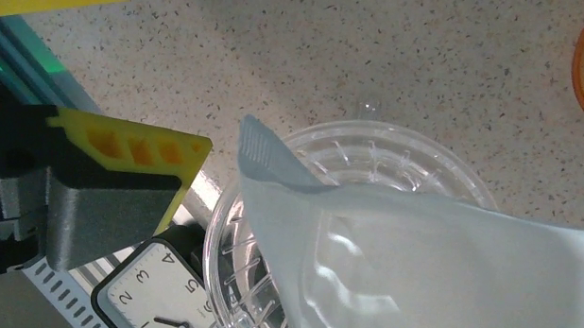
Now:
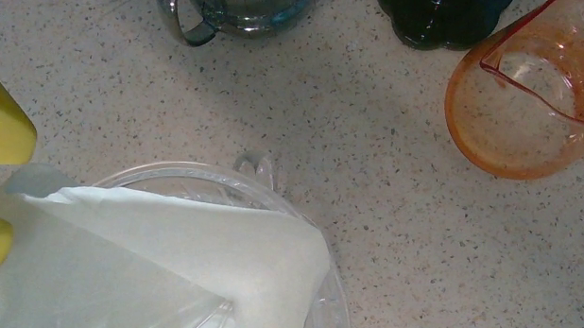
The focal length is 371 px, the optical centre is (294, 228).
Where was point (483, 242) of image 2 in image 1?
[573, 198]
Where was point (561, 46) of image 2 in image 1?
out of view
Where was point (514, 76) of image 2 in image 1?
out of view
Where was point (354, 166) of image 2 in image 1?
[458, 106]
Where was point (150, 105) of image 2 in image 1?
[251, 15]
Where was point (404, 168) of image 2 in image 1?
[510, 113]
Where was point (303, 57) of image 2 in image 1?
out of view
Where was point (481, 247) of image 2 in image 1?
[569, 202]
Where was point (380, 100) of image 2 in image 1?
[500, 34]
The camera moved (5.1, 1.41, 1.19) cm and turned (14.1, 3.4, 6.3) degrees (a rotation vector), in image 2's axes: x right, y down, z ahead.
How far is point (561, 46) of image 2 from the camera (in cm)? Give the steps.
Same point in image 1: out of view, so can't triangulate
Estimated depth ≈ 26.1 cm
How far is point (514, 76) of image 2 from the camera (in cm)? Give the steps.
Same point in image 1: out of view, so can't triangulate
Estimated depth ≈ 26.9 cm
